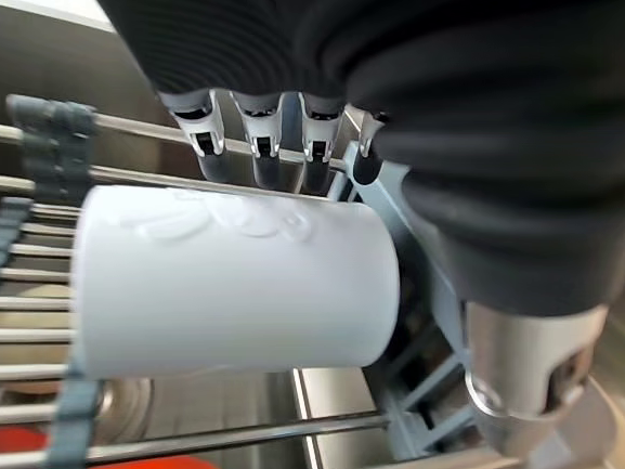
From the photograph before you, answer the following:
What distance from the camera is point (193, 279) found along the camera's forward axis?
0.111 meters

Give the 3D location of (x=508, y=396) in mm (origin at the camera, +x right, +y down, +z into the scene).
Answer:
(40, 34, 68)

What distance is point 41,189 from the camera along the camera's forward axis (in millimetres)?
193

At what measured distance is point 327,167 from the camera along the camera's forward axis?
0.521ft

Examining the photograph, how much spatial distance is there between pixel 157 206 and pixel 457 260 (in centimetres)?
10.2

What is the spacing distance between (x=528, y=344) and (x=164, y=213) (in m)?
0.111

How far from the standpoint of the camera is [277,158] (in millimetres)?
159

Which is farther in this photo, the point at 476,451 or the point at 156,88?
the point at 476,451

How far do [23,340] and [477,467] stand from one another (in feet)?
0.593

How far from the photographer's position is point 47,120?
0.555ft

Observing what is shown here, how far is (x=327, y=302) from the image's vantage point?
0.124 m

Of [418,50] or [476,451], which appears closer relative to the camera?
[418,50]

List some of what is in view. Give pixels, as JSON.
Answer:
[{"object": "dish rack", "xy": [224, 439]}, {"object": "white cup", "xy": [235, 279]}]

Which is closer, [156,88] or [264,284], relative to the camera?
[156,88]

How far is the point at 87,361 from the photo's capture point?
0.107 metres

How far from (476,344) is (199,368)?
9.5 cm

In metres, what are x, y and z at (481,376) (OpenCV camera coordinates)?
(0.037, 0.031, 0.072)

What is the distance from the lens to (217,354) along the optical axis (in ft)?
0.388
